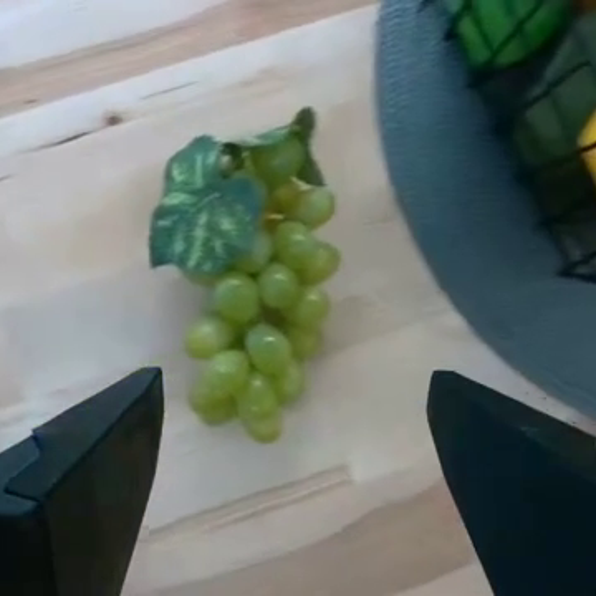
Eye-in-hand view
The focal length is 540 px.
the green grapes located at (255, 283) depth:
21.2 centimetres
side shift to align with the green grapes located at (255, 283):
left by 1.2 centimetres
